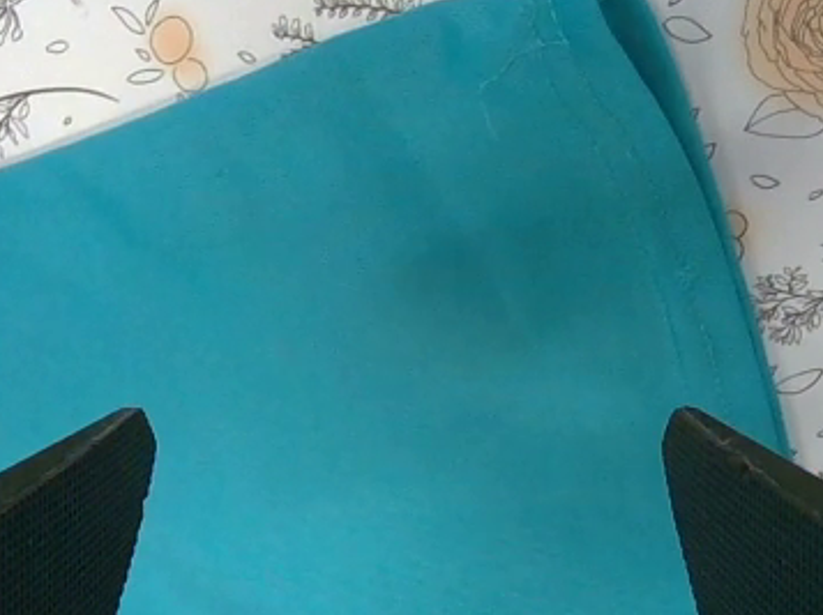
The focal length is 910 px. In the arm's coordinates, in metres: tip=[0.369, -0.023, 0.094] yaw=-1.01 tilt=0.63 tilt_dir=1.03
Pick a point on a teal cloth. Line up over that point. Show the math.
Teal cloth: at (409, 289)
Spot straight below the gripper: (512, 294)
Gap right in the image ≈ -0.027 m
Gap up in the image ≈ -0.001 m
Image right, in the arm's axes = (cos(yaw), sin(yaw)) = (cos(-1.01), sin(-1.01)) = (0.532, -0.847)
Image up, in the arm's axes = (-sin(yaw), cos(yaw)) = (0.847, 0.532)
Move = gap right × image right + gap up × image up = -0.027 × (0.532, -0.847) + (-0.001) × (0.847, 0.532) = (-0.015, 0.022) m
Target = tip + move = (0.369, -0.023) + (-0.015, 0.022) = (0.354, -0.001) m
Length of the move = √((-0.015)² + 0.022²) = 0.027 m
Already lined up (within 0.02 m)? 0.027 ≥ 0.02, so no
